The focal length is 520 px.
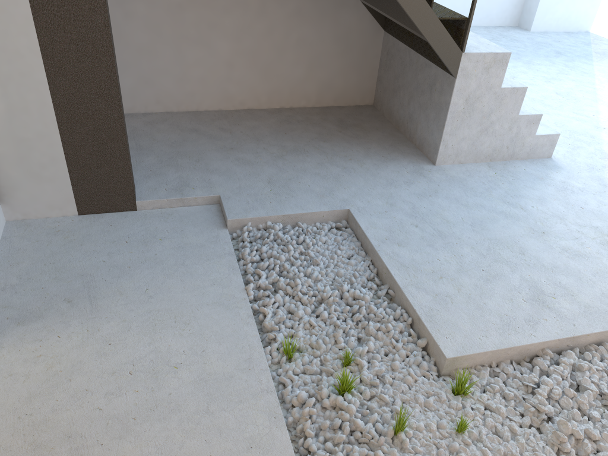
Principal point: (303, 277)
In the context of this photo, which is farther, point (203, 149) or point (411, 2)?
point (203, 149)

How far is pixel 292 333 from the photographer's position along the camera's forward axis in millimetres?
2300

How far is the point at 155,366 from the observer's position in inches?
81.6

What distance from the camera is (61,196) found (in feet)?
9.18

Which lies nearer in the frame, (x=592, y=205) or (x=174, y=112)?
(x=592, y=205)

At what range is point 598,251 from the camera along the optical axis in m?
2.85

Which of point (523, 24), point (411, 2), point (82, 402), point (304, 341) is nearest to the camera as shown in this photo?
point (82, 402)

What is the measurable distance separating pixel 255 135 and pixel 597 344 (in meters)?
2.53

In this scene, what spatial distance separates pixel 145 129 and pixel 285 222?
1.46m

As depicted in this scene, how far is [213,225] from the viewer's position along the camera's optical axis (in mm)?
2902

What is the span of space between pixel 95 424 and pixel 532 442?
1.58 m

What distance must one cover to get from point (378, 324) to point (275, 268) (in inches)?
23.8

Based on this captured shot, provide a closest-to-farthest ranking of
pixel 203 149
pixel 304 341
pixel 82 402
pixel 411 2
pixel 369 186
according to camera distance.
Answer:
pixel 82 402
pixel 304 341
pixel 411 2
pixel 369 186
pixel 203 149

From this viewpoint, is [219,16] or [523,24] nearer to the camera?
[219,16]

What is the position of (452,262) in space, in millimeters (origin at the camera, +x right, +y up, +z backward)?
(754, 75, -2669)

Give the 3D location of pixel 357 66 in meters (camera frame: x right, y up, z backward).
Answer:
(0.42, 1.68, -4.17)

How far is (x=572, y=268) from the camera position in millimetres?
2699

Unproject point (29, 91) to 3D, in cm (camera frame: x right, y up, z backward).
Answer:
(-128, 87, -245)

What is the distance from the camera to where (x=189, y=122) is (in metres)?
3.85

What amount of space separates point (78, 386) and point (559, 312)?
209cm

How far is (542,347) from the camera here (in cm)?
228

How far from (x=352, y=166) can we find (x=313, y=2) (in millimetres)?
1322

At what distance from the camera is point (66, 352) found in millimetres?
2098
